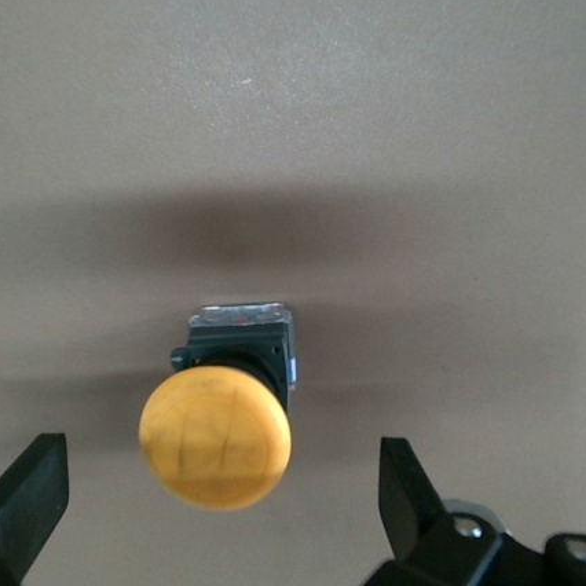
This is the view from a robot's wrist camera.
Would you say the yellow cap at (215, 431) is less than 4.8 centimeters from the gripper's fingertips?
yes

